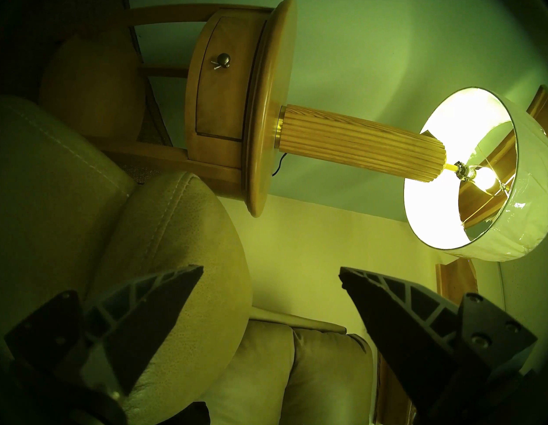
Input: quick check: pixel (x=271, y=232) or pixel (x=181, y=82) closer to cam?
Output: pixel (x=181, y=82)
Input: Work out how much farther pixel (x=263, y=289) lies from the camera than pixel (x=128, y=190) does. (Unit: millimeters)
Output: 1002 millimetres
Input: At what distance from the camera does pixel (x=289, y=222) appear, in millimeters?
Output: 1356 millimetres
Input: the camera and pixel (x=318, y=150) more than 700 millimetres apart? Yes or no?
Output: no
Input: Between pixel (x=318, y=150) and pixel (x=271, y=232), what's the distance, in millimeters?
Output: 853 millimetres
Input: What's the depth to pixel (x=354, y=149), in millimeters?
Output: 494 millimetres
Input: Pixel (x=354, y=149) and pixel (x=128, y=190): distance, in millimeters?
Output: 483 millimetres
